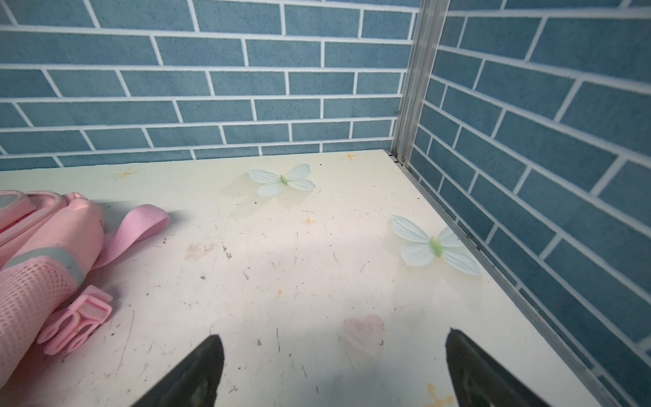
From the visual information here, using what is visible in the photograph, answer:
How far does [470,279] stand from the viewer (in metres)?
0.247

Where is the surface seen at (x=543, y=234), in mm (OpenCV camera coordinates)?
(247, 23, 266)

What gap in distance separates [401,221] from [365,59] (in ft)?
0.930

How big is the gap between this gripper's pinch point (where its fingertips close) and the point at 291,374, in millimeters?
105

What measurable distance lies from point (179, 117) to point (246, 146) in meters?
0.116

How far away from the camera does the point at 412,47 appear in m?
0.411

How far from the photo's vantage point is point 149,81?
1.181 ft

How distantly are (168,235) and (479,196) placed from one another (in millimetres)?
429

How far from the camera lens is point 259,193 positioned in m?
0.344

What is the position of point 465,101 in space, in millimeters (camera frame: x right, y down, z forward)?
(210, -163, 358)

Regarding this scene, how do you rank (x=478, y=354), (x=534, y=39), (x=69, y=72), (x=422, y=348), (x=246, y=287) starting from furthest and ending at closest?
(x=69, y=72)
(x=534, y=39)
(x=246, y=287)
(x=422, y=348)
(x=478, y=354)

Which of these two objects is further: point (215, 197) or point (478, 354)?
point (215, 197)

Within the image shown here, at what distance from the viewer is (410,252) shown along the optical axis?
0.887ft

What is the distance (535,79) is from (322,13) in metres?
0.302

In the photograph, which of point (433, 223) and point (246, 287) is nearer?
point (246, 287)

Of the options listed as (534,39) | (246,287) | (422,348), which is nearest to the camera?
(422,348)

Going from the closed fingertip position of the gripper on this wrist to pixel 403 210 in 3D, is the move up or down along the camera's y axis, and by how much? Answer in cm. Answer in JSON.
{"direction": "up", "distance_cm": 5.4}

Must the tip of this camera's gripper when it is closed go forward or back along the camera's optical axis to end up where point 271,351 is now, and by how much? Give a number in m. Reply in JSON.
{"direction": "forward", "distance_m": 0.089}

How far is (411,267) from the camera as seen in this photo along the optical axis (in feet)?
0.835

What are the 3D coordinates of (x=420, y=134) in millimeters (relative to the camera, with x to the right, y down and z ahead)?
(182, -148, 464)

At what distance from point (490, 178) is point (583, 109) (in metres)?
0.116

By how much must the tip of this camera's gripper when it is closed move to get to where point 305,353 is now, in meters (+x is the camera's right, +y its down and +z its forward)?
(-0.020, 0.055, 0.090)

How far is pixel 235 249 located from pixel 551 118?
0.373 m

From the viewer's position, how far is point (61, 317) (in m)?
0.168

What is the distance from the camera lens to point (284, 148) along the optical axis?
46.8 centimetres

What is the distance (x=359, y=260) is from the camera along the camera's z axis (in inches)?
10.13

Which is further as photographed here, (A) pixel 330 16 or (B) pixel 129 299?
(A) pixel 330 16
